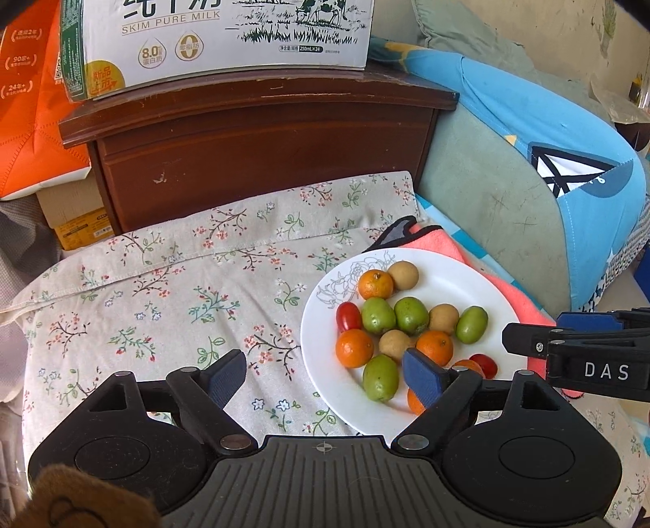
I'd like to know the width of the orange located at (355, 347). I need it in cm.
about 2.9 centimetres
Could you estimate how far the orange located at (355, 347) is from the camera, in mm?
about 218 millimetres
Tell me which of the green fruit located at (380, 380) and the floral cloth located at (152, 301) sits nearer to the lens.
the green fruit
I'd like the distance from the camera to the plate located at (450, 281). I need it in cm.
about 29.0 centimetres
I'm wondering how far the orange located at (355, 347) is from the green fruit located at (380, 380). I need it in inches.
about 1.2 inches
